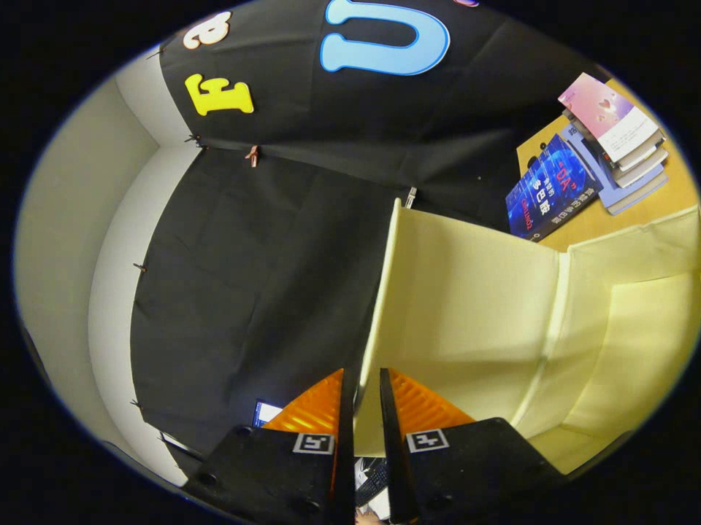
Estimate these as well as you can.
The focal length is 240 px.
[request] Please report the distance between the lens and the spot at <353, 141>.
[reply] 79.2 cm
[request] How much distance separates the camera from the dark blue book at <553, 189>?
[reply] 30.8 cm
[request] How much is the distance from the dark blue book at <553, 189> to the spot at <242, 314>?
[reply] 104.0 cm
